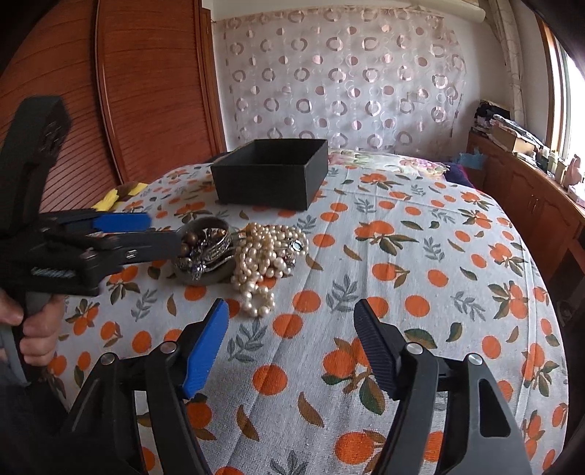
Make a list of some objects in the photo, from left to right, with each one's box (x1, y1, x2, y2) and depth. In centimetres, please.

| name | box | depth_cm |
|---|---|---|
| gray round bowl | [173, 218, 235, 286] | 18.3 |
| black open box | [211, 139, 328, 210] | 23.5 |
| pearl necklace | [231, 223, 309, 317] | 17.1 |
| floral pillow | [329, 149, 448, 179] | 109.8 |
| blue plastic bag | [454, 148, 487, 170] | 122.0 |
| cardboard box | [463, 166, 486, 190] | 125.7 |

